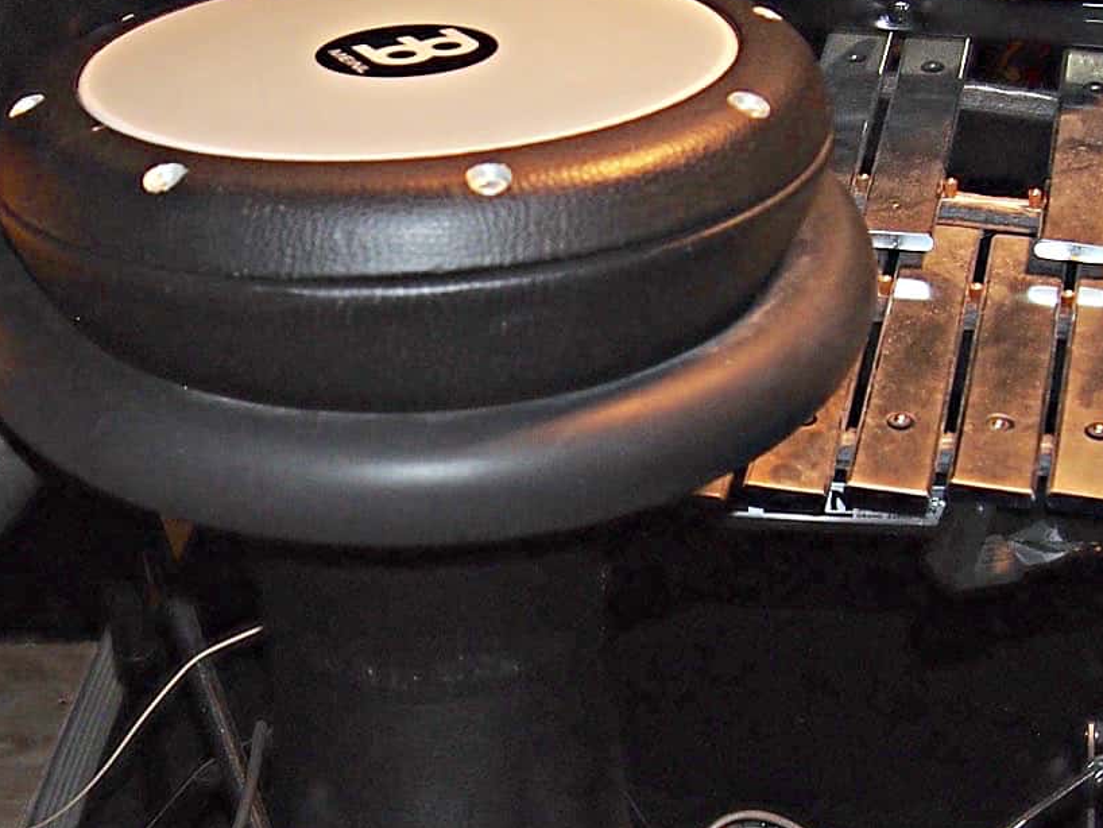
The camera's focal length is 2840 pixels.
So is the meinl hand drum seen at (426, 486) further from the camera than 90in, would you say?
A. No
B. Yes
A.
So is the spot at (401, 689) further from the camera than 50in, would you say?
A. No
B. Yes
A.
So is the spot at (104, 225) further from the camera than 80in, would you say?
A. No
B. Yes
A.
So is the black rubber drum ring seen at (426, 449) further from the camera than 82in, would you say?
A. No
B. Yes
A.
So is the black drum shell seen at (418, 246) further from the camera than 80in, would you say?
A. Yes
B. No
B.
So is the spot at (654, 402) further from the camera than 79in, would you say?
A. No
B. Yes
A.
